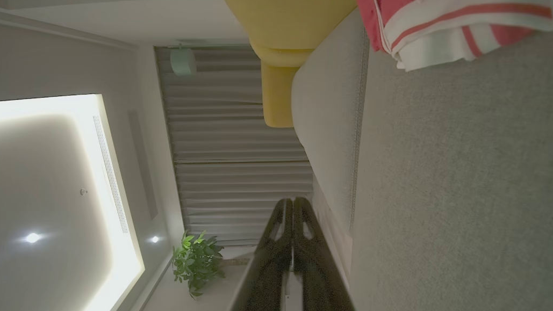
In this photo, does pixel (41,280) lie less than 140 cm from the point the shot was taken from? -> No
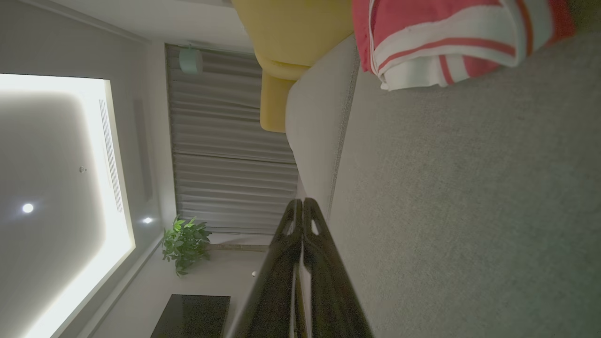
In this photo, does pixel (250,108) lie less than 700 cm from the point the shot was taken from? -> Yes
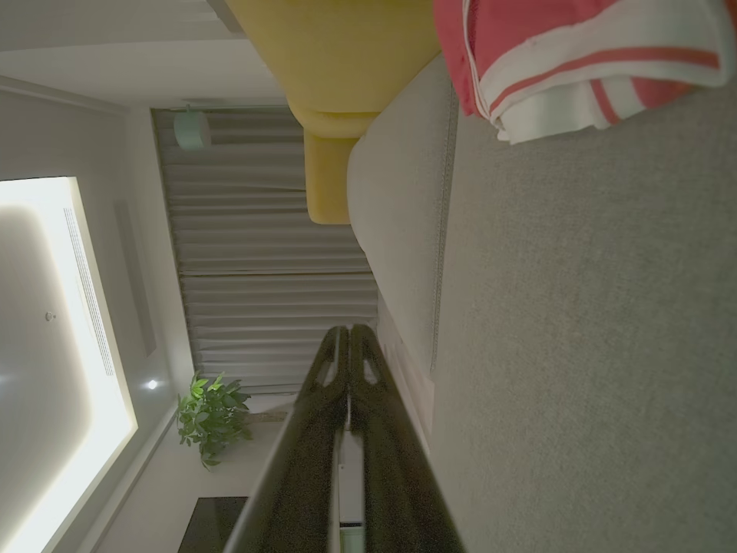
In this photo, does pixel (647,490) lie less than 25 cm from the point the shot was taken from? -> Yes
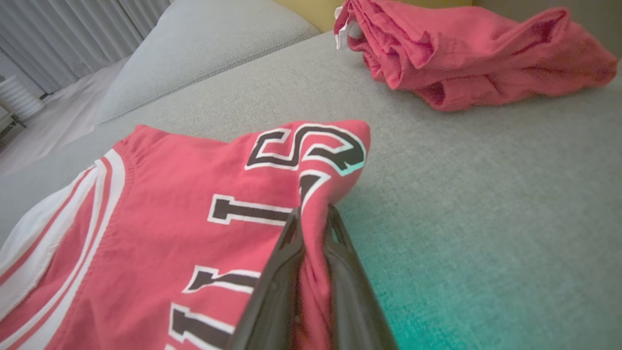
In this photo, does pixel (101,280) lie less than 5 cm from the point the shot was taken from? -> No
